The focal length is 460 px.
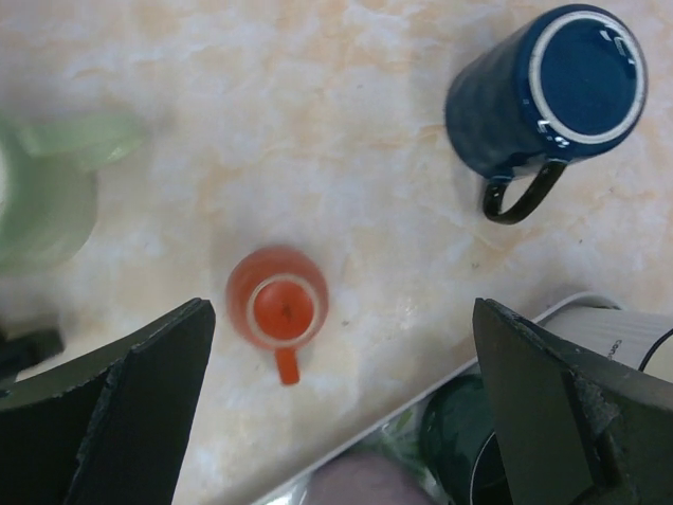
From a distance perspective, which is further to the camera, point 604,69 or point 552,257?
point 552,257

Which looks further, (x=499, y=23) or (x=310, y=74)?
(x=499, y=23)

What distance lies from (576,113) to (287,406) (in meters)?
0.244

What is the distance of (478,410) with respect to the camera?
10.10 inches

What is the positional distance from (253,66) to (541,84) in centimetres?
17.1

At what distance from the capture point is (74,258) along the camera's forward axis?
0.273 metres

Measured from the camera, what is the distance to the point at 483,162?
11.83 inches

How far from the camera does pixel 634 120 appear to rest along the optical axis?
0.803 ft

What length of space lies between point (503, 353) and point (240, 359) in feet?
0.675

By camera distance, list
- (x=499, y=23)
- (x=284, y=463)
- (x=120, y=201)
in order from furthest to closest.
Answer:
1. (x=499, y=23)
2. (x=284, y=463)
3. (x=120, y=201)

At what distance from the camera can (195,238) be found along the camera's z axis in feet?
0.938

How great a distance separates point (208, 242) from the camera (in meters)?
0.288

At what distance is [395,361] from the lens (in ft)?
1.025

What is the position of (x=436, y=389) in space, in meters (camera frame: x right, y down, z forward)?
(0.067, 0.091, 0.304)

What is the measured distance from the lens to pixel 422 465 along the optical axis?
306mm

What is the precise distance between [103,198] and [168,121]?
6.1 centimetres

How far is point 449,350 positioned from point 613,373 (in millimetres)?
240

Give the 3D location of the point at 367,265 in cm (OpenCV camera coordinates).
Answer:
(2.1, 0.9, 30.7)

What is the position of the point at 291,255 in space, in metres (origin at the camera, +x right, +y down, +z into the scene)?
(-0.027, 0.002, 0.274)

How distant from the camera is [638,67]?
24.4 centimetres

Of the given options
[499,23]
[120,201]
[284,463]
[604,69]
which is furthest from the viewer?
[499,23]

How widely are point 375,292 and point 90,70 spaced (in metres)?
0.223
